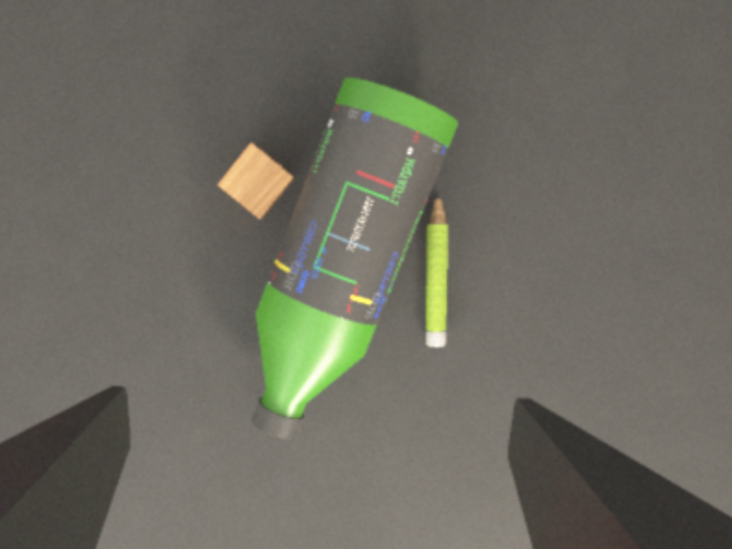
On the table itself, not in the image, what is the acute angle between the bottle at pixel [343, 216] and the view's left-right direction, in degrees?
68
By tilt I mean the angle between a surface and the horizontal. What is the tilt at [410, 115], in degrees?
9
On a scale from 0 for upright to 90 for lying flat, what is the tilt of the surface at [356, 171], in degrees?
73
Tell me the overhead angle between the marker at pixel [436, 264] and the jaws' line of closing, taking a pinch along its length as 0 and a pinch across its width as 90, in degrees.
88
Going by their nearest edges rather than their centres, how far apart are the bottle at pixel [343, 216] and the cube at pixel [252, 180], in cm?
0.8
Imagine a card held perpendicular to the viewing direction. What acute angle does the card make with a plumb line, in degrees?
82
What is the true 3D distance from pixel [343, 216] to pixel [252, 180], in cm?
6.7
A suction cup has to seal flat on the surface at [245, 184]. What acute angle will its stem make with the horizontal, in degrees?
90
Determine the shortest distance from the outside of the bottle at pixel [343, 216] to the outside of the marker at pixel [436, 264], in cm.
1.7
